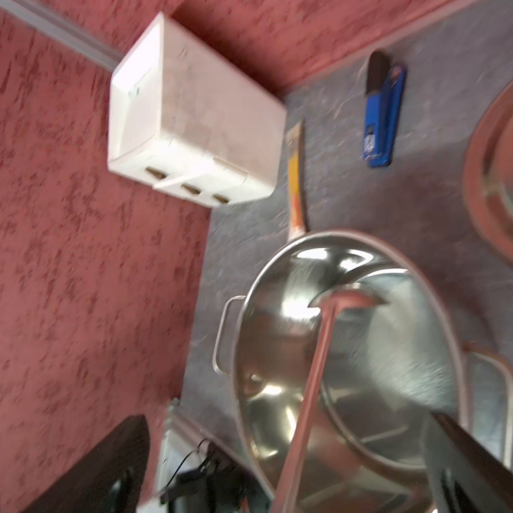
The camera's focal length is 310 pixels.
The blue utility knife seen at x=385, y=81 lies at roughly forty-five centimetres from the camera.
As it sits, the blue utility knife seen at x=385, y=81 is six centimetres tall.
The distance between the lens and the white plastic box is fifty centimetres.
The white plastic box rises twenty-seven centimetres from the table.
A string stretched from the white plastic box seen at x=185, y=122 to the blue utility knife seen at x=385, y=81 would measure thirty-two centimetres.
